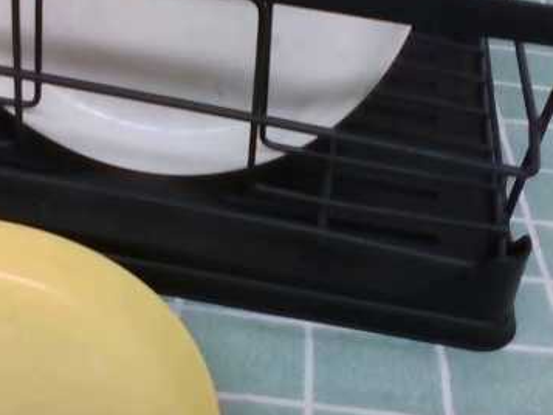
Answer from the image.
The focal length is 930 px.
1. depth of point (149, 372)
31.5 centimeters
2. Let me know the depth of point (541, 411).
33.3 centimeters
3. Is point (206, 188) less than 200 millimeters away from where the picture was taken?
no
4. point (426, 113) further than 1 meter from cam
no
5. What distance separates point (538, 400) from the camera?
33.7 centimeters
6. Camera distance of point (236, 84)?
36.7 centimeters
